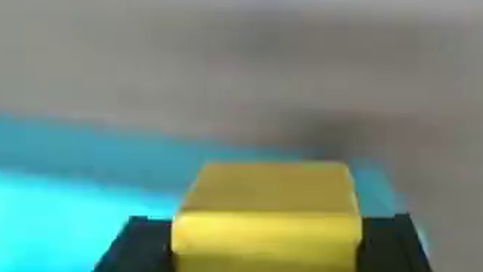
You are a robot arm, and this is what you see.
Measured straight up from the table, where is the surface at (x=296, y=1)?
Its height is 0.0 centimeters.
